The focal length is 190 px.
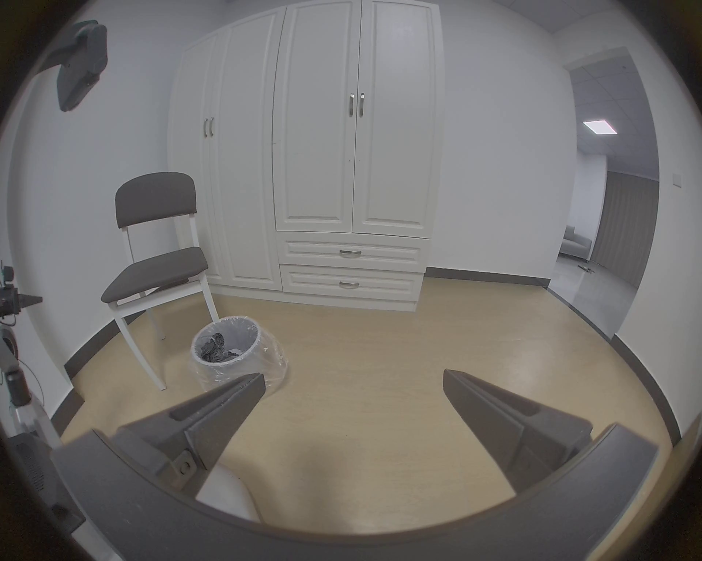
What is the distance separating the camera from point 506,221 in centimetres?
128.7

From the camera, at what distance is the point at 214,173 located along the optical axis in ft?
2.65

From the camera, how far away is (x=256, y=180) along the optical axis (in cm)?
82.7

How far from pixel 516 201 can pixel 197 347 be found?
7.129ft

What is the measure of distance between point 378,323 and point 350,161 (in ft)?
2.67

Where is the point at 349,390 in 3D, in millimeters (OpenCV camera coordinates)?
(-8, 397, 630)

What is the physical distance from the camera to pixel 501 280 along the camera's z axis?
1520 millimetres

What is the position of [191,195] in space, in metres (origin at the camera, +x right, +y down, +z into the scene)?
(-0.727, -0.388, 0.656)

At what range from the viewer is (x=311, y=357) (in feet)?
2.51

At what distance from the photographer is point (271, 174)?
2.665 feet

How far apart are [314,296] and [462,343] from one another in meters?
0.85

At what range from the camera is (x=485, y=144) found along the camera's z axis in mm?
1053

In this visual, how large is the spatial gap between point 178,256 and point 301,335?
2.129 feet

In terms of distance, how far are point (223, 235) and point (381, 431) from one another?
1221 mm

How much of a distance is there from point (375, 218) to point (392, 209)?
3.62 inches

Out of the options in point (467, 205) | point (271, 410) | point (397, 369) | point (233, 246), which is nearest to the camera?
point (271, 410)

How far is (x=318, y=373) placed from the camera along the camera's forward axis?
692 mm

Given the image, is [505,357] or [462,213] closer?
[505,357]

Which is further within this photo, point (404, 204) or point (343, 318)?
point (343, 318)

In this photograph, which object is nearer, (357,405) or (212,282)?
(357,405)

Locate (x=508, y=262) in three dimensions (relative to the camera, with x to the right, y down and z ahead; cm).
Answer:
(144.8, -17.1, 143.9)

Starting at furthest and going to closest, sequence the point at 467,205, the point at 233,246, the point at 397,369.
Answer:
the point at 467,205
the point at 233,246
the point at 397,369

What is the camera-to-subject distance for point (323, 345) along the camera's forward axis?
2.747 ft
